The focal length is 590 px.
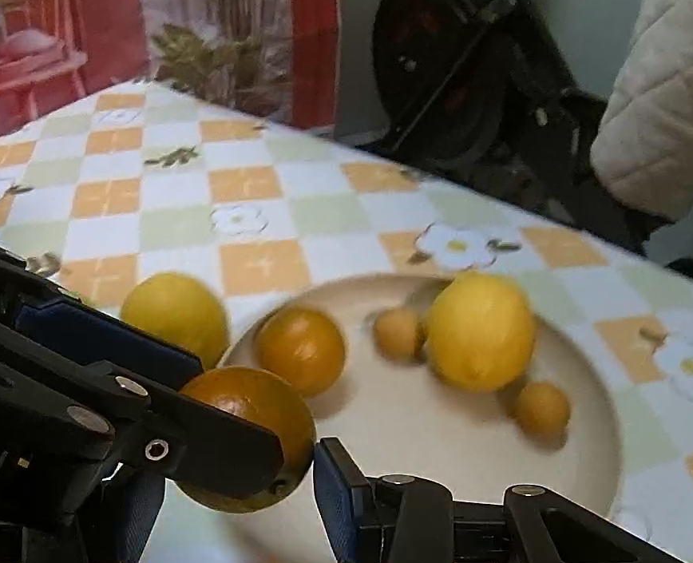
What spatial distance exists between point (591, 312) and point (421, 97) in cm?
105.9

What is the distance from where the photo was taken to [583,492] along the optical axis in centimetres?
24.5

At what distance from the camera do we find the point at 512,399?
0.969 ft

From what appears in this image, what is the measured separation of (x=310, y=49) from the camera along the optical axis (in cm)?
112.0

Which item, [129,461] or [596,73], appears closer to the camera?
[129,461]

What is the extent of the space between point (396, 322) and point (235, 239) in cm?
14.8

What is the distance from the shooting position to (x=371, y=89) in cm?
158.3

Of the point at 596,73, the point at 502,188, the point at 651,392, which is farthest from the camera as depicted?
the point at 502,188

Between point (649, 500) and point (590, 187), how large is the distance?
0.83m

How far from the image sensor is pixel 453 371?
0.28 m

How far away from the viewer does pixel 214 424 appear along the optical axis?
122 mm

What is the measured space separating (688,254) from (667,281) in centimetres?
88.5

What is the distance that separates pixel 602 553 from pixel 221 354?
22.8 centimetres

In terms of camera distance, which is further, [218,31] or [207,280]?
[218,31]

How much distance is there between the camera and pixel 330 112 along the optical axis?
1226 millimetres

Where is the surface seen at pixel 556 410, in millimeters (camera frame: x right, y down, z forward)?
(101, 59, 266)

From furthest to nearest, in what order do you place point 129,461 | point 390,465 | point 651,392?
point 651,392 > point 390,465 > point 129,461

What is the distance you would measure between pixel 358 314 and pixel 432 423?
0.258 feet

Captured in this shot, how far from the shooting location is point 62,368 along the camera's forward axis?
89mm

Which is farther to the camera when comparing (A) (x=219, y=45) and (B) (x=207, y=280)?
(A) (x=219, y=45)

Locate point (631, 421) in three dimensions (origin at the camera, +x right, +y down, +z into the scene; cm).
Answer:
(15.8, 7.2, 29.4)

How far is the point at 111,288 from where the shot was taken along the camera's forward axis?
35.5 centimetres

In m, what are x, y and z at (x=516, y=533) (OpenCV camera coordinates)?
(0.027, 0.037, 0.081)
